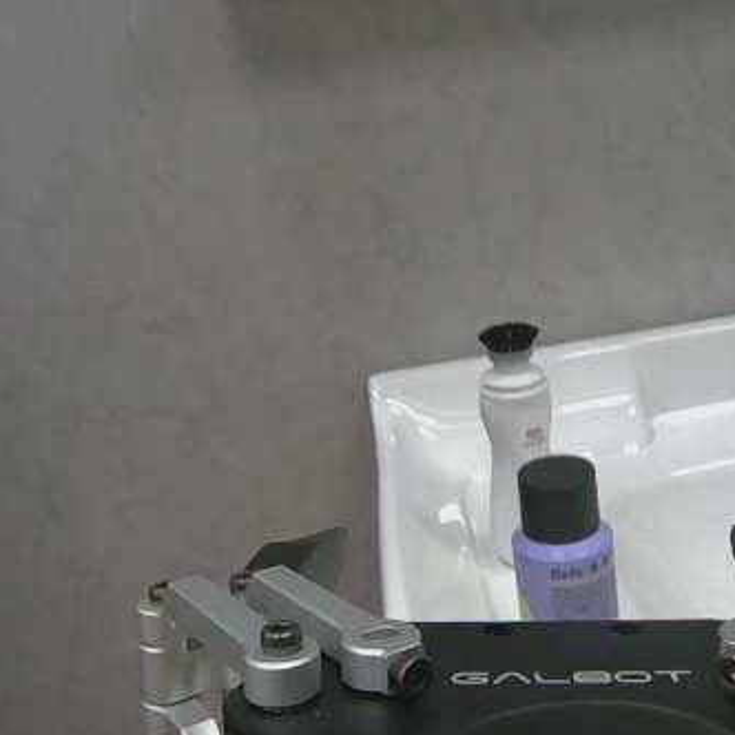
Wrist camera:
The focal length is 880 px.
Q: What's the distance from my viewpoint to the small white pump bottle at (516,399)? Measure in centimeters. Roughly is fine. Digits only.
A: 49
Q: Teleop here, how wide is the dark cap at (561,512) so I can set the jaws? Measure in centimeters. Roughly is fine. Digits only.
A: 3
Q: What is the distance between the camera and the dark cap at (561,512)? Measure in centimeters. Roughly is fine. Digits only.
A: 36
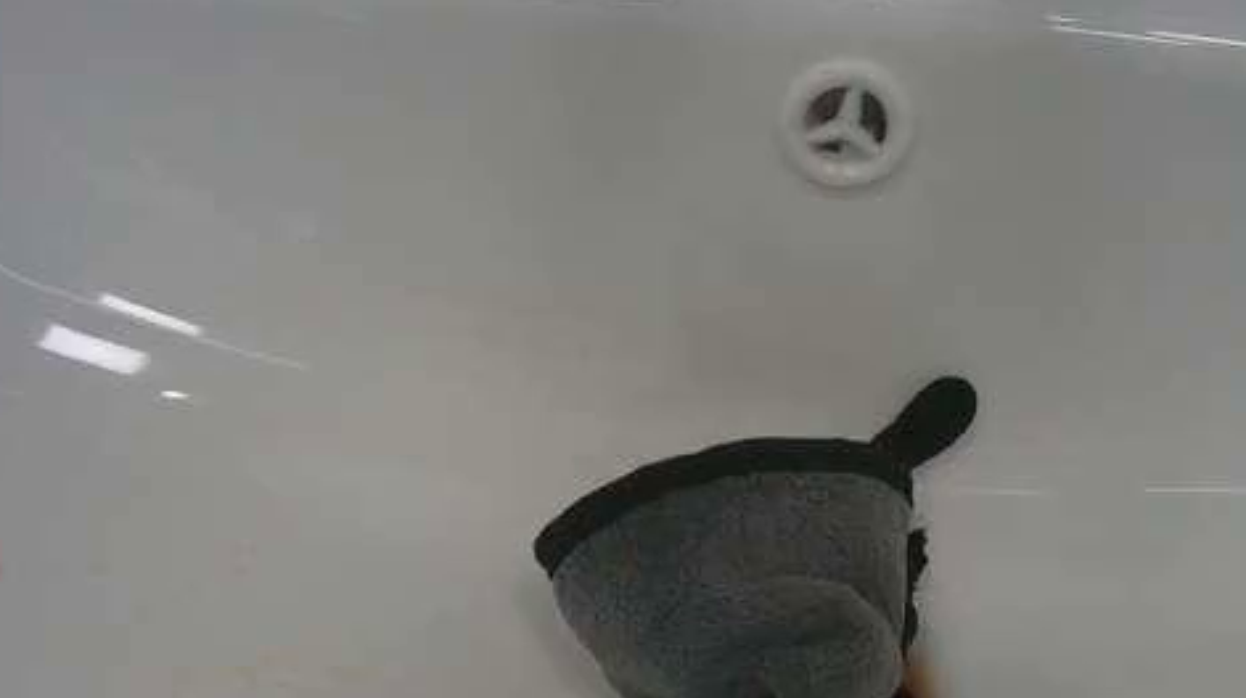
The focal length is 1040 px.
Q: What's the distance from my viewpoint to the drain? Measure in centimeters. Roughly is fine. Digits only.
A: 21
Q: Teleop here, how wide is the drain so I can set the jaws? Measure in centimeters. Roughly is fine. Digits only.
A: 3
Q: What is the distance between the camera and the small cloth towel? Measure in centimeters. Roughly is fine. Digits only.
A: 18
